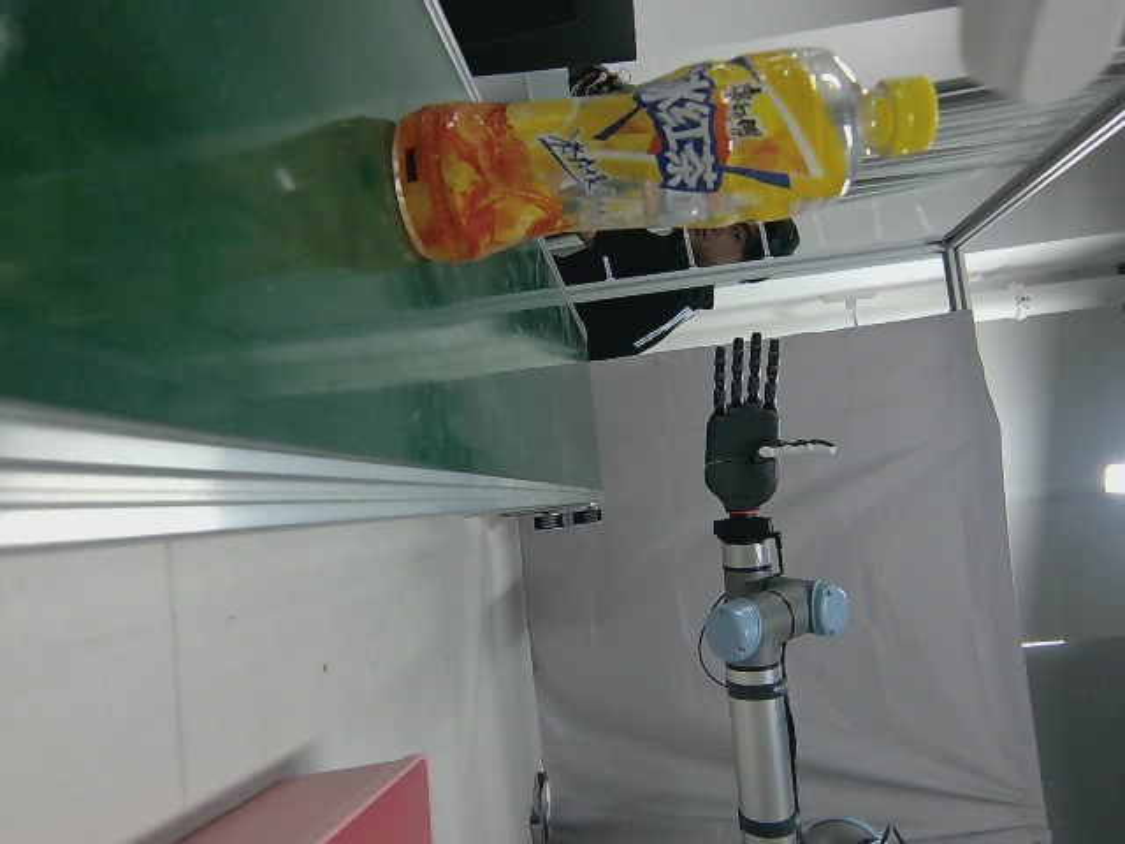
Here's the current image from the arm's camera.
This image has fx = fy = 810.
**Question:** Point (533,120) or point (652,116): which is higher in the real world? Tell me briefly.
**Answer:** Point (652,116) is higher.

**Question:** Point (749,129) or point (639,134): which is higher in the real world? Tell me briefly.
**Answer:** Point (749,129) is higher.

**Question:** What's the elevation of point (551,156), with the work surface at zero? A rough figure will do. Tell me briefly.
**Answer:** It's 0.07 metres up.

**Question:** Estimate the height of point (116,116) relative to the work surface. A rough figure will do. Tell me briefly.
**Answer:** It's 0.00 metres up.

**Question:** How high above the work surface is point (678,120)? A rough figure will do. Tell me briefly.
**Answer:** Its height is 0.12 metres.

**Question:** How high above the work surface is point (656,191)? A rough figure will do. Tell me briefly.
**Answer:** It's 0.11 metres up.

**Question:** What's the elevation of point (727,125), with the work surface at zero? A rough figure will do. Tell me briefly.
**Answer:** It's 0.14 metres up.

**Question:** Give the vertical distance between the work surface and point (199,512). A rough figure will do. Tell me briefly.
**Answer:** Its height is 0.00 metres.

